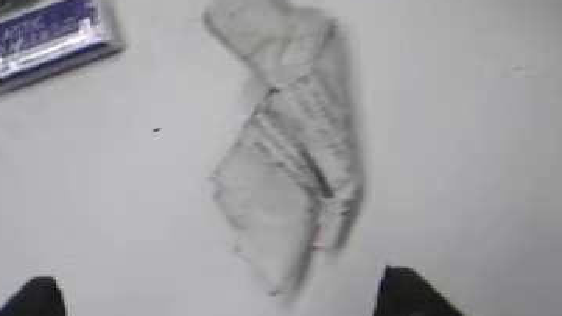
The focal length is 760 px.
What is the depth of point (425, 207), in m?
0.239
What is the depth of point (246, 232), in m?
0.245
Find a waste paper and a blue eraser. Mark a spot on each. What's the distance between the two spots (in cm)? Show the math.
Waste paper: pixel (288, 140), depth: about 23.7 cm
Blue eraser: pixel (42, 39), depth: about 25.1 cm
Difference in the image plane: about 8.7 cm
Depth difference = 25.1 - 23.7 = 1.4 cm
Distance = sqrt(difference in the image plane^2 + depth difference^2) = sqrt(8.7^2 + 1.4^2) = 8.8 cm
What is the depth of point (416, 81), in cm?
24.2
